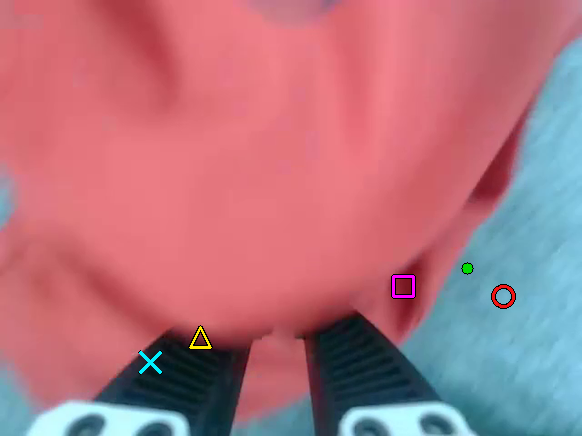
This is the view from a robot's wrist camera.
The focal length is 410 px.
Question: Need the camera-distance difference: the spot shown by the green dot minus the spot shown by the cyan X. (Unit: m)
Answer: around 0.076m

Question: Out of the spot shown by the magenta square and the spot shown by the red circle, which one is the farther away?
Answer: the spot shown by the red circle

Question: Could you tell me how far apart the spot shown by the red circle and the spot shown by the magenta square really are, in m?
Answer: around 0.055m

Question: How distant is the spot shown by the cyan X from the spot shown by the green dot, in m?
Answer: around 0.126m

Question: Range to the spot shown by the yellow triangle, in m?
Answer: around 0.100m

